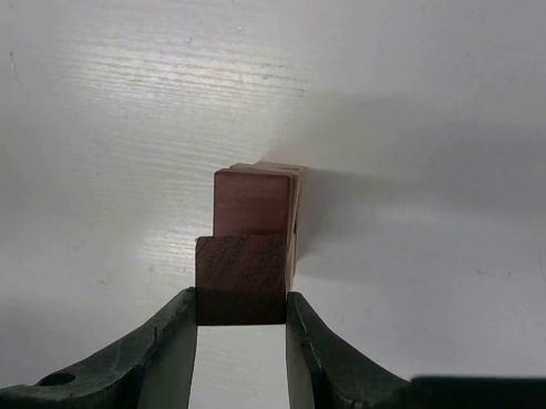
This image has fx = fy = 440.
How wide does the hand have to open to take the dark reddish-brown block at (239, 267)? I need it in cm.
3.0 cm.

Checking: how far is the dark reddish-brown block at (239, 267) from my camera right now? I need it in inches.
5.8 in.

